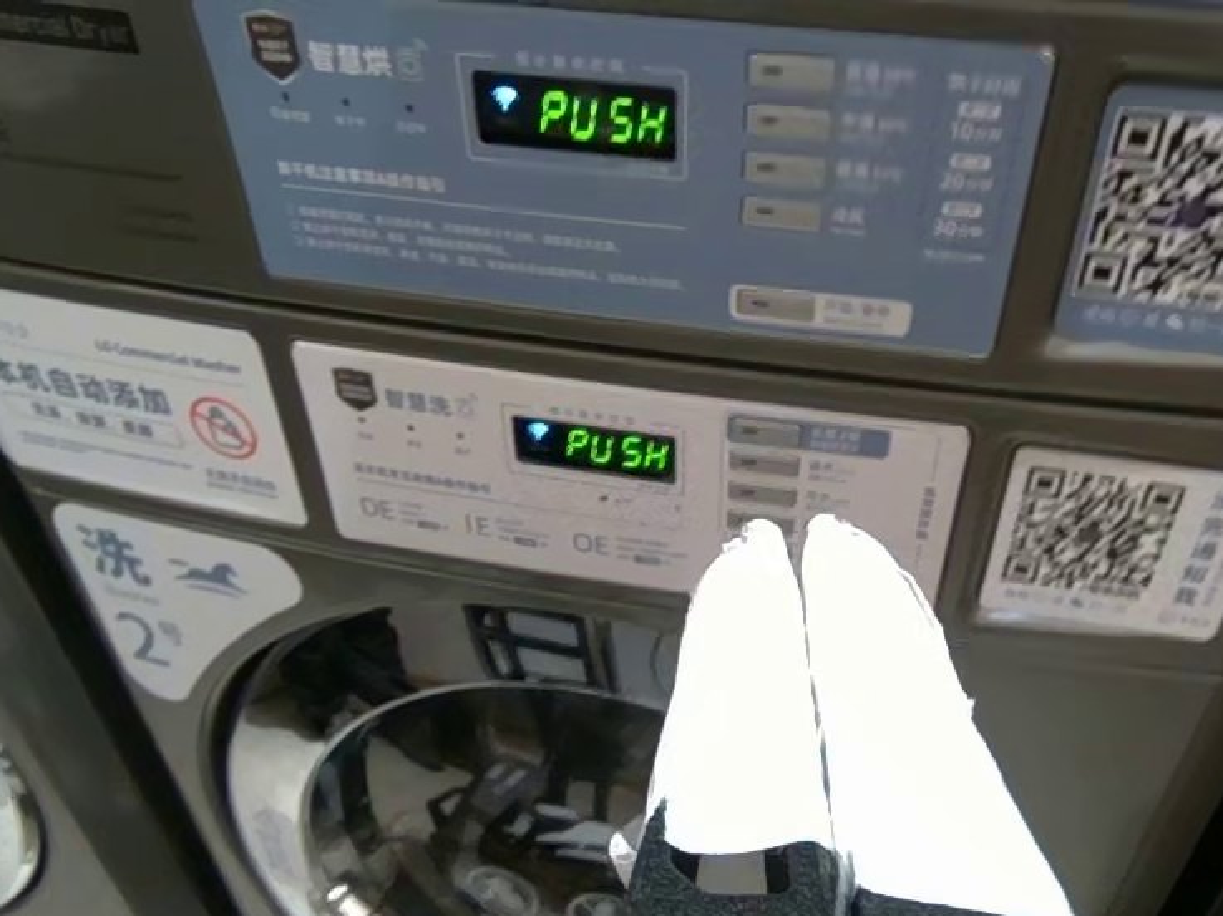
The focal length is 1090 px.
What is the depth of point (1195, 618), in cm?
46.1
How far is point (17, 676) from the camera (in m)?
0.728
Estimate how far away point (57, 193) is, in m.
0.430
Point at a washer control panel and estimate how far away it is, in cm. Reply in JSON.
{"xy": [621, 465], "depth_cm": 46.0}
